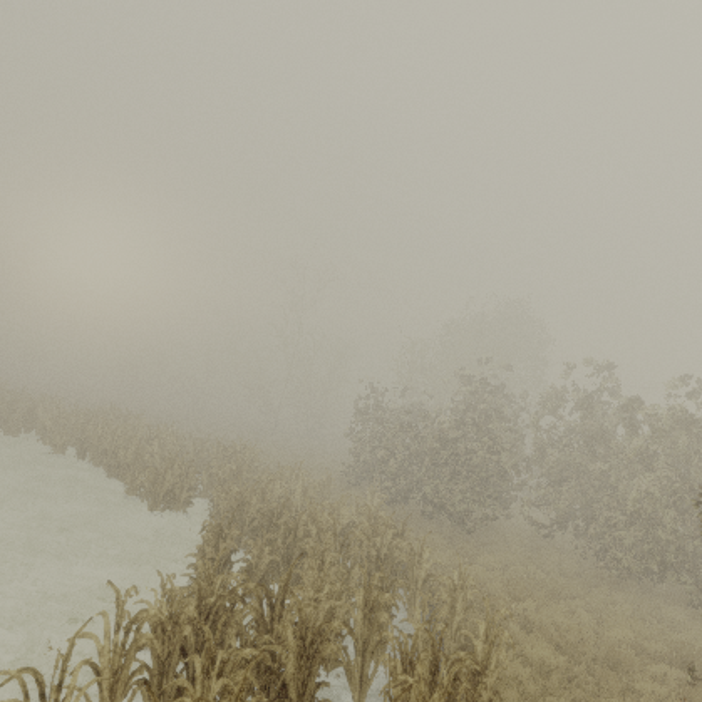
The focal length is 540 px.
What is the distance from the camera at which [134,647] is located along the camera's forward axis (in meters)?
6.77

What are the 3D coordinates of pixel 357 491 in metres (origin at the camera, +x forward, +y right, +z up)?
(23.09, 0.49, -5.96)

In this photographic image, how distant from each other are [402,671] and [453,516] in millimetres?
12773

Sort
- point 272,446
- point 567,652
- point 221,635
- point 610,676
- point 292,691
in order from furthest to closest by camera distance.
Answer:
point 272,446, point 567,652, point 610,676, point 221,635, point 292,691

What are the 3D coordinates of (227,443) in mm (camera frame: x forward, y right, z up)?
(32746, -6901, -5368)

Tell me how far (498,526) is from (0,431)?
937 inches

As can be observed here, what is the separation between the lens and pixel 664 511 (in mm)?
13282

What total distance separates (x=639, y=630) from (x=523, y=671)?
14.3ft

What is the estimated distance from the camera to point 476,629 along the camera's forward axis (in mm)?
9400

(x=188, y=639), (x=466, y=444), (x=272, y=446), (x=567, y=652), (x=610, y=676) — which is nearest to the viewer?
(x=188, y=639)

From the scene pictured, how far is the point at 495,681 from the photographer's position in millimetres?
7086

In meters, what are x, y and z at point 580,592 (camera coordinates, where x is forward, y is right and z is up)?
(13.60, 6.08, -6.32)

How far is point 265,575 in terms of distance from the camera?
37.9ft

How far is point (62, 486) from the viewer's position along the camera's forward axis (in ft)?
65.8

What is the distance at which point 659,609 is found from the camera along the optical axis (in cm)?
1302

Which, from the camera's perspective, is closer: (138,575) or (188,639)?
(188,639)

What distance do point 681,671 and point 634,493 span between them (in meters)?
4.95

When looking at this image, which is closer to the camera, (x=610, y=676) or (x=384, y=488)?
(x=610, y=676)

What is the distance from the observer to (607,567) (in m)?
15.7

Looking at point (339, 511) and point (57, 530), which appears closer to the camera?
point (339, 511)

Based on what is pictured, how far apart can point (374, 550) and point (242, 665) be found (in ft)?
17.0

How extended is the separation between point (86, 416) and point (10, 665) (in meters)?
19.9

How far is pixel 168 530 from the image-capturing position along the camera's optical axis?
16.5 meters
